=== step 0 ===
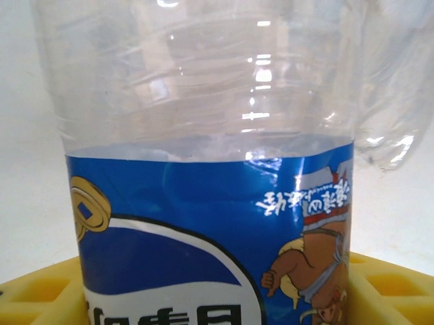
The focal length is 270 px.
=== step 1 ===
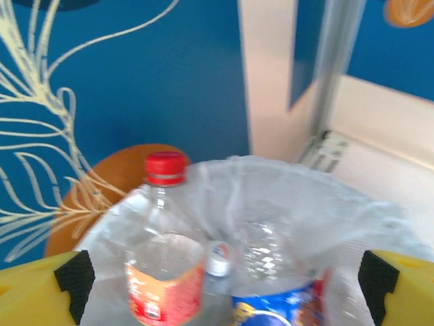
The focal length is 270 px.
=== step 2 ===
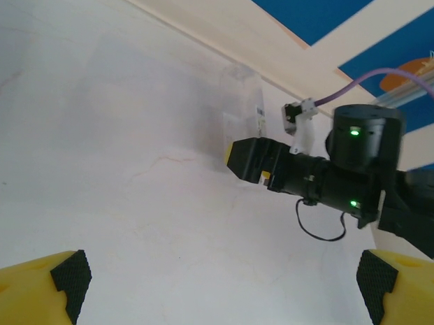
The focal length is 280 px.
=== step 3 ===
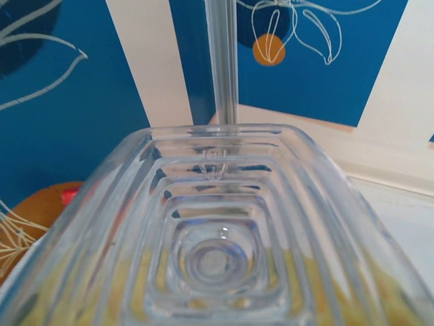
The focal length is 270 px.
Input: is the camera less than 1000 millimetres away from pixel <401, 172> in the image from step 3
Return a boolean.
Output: true
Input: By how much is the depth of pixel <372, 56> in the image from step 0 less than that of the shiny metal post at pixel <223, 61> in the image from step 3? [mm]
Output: 322
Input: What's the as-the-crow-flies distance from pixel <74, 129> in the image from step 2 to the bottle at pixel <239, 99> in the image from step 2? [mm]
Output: 290
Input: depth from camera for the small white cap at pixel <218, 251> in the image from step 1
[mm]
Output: 272
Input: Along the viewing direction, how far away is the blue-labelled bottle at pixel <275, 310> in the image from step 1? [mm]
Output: 221
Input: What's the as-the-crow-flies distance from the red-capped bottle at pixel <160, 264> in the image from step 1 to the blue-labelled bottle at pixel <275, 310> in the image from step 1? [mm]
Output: 101
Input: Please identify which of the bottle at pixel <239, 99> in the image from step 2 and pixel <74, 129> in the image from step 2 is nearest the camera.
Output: pixel <74, 129> in the image from step 2
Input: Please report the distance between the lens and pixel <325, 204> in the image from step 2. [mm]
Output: 343
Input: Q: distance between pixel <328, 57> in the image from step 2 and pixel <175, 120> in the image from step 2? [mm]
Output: 469
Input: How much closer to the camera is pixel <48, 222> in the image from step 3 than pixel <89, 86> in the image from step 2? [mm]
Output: 138
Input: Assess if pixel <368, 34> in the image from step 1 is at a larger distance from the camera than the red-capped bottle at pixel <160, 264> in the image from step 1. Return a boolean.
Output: true
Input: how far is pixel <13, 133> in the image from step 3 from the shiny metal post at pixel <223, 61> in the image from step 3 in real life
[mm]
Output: 394
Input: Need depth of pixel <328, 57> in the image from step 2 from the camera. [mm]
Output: 702
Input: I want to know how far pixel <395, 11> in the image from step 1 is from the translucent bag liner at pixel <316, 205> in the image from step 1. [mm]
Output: 340
